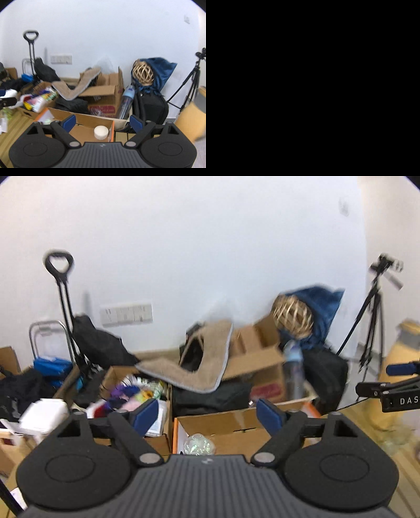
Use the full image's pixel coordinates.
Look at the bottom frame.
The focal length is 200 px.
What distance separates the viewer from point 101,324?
85.2cm

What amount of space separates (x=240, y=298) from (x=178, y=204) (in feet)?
1.778

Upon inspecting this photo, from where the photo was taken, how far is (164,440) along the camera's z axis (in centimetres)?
37.5

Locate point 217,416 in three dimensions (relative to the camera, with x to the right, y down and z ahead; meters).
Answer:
(0.022, 0.145, 0.436)

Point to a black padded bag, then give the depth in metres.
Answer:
(210, 400), 0.483 metres

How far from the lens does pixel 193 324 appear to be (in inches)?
36.34

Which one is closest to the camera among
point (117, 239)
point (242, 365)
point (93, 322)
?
point (242, 365)

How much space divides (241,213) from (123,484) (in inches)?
39.65

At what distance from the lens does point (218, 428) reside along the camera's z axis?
0.450m

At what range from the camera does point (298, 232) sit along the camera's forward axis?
809 millimetres

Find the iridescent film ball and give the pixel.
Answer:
(198,444)

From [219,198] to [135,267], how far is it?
516mm

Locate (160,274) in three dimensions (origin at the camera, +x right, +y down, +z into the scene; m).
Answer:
(-0.215, -0.353, 0.813)

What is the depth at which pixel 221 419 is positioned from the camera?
17.34 inches

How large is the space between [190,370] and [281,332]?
459mm

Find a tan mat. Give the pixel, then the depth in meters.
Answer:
(204,366), 0.592 meters

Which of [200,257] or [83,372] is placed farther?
[200,257]

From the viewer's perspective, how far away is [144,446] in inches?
2.61

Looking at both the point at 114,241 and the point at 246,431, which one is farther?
the point at 114,241

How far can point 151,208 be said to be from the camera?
682 millimetres

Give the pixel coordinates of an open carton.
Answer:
[257,360]
